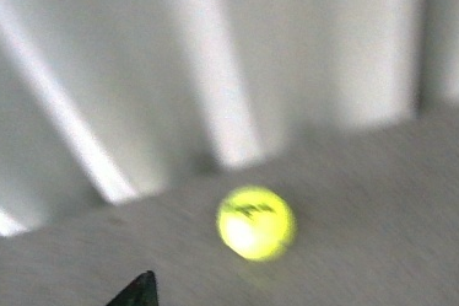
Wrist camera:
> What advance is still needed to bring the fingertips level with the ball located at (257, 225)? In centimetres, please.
Still 30.1 cm.
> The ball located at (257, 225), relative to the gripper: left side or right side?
left
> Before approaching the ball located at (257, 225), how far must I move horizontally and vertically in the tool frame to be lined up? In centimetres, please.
Shift 1.9 cm to the left and 19.4 cm down.
